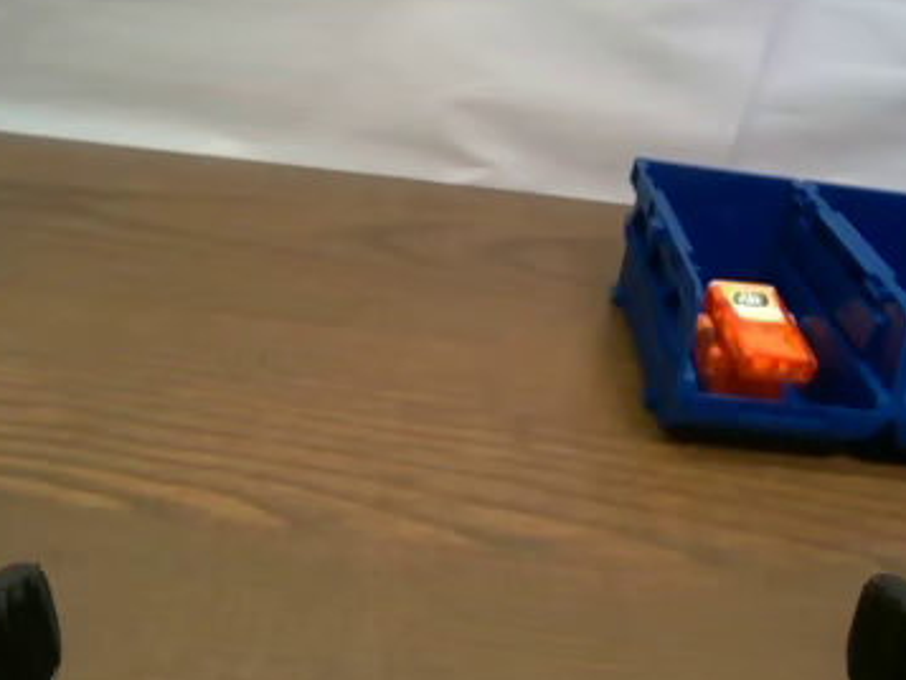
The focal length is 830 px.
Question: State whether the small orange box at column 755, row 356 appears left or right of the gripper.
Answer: Confirmed: right.

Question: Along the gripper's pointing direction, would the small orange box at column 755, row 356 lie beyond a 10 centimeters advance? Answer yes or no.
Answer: yes

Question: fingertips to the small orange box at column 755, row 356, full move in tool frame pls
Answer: It's 13.2 centimeters to the right, 11.3 centimeters down and 27.5 centimeters forward in the gripper's frame.

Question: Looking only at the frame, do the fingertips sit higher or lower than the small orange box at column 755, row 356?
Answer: In the frame, the fingertips appear lower than the small orange box at column 755, row 356.

